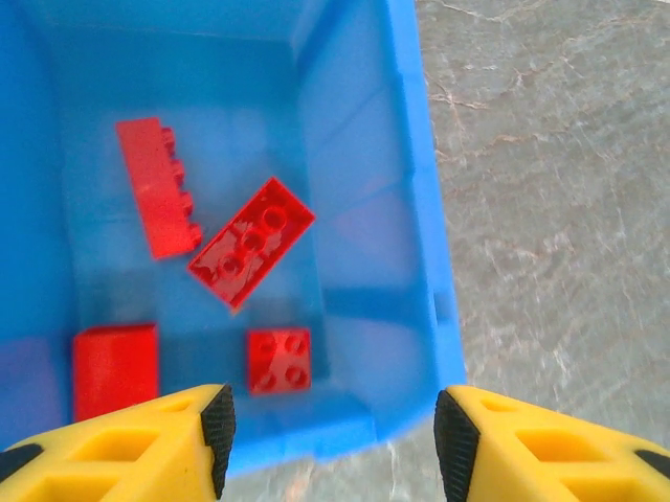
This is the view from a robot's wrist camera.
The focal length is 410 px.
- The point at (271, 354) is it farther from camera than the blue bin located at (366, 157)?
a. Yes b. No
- a
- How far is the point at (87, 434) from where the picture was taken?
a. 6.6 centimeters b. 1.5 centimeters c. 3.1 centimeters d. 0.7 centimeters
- a
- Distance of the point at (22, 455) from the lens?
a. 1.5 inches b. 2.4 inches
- b
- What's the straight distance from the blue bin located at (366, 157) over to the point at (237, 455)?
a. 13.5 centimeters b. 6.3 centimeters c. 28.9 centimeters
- a
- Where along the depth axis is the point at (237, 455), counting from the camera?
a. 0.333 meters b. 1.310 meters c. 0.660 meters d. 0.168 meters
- d
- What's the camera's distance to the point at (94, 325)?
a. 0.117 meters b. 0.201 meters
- b
